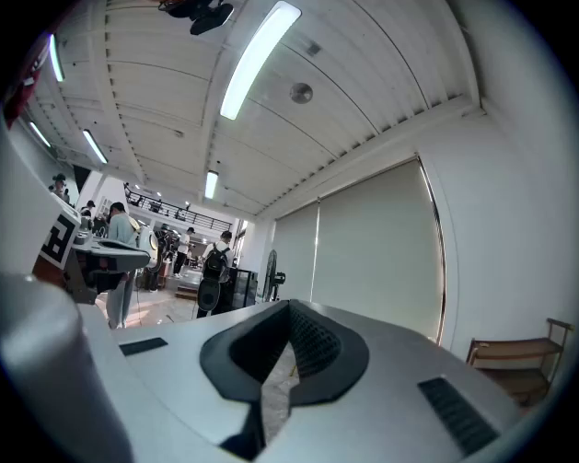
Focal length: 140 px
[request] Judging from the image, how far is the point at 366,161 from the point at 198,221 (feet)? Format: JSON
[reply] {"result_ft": 18.4}
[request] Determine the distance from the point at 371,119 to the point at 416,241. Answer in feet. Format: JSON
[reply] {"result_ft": 5.0}
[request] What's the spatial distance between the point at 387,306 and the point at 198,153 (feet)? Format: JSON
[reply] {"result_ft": 12.2}
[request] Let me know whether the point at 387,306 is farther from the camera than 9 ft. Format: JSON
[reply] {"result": false}
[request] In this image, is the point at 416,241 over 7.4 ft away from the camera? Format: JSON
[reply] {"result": false}
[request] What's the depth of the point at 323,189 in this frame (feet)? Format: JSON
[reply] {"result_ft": 7.9}
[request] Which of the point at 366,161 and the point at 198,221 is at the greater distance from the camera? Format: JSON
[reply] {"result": "point at 198,221"}
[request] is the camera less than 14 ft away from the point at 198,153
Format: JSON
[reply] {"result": true}
